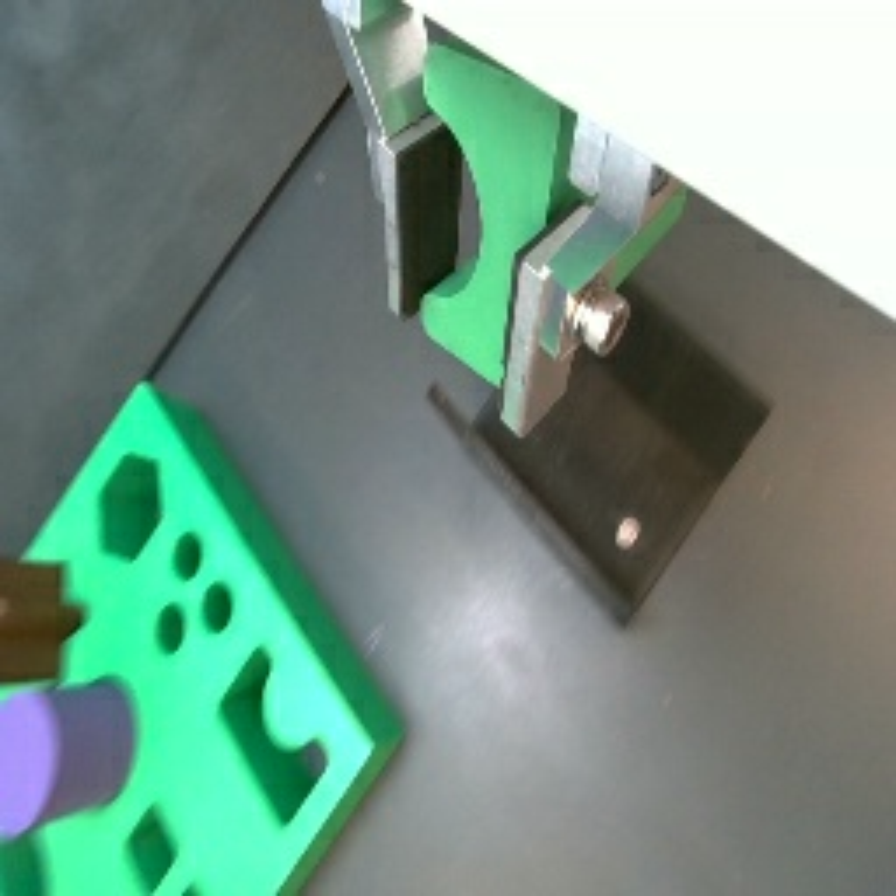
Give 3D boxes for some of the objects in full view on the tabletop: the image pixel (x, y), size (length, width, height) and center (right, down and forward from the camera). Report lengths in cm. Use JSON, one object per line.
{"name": "black metal bracket", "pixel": [617, 474], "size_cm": [11.7, 10.5, 6.1], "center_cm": [7.8, -1.0, 28.3]}

